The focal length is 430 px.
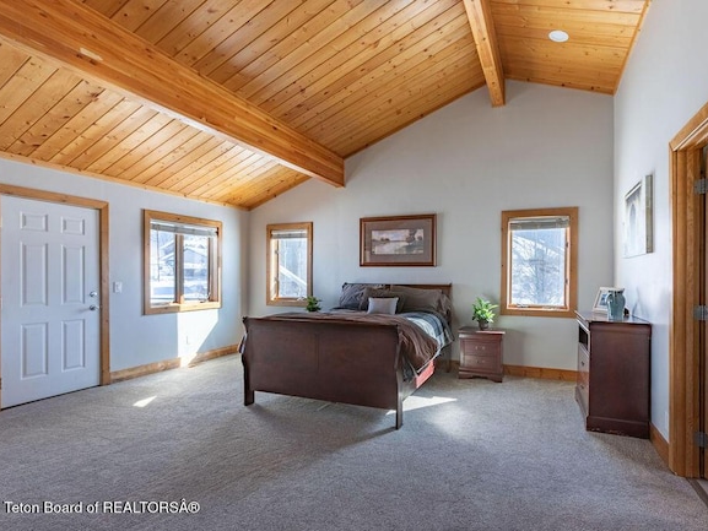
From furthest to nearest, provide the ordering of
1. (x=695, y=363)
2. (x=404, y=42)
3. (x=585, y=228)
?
(x=585, y=228), (x=404, y=42), (x=695, y=363)

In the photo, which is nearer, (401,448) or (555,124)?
(401,448)

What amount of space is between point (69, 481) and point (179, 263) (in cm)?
366

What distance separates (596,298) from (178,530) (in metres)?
4.27

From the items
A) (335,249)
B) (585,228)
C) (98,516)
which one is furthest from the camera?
(335,249)

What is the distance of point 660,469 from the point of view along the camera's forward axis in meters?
2.78

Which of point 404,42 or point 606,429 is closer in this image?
point 606,429

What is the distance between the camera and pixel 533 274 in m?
5.32

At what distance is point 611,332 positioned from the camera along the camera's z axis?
3333mm

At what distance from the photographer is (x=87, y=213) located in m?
4.62

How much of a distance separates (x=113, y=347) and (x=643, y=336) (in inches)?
204

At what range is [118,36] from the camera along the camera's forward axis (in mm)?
2938

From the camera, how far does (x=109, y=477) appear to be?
2.59m

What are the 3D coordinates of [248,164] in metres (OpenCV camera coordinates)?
(-1.36, -1.29, 5.51)

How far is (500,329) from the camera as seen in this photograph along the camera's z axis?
537cm

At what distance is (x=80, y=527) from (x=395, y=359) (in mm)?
2244

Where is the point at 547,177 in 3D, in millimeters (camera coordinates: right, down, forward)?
(2323, -1060, 5220)

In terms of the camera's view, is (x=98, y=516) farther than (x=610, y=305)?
No

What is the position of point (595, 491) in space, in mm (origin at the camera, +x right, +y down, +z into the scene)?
(1379, 1290, 2492)

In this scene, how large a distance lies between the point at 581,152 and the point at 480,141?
3.83 ft

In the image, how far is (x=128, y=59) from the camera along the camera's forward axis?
9.86 ft

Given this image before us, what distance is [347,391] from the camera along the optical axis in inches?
143

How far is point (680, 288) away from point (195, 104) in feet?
12.3
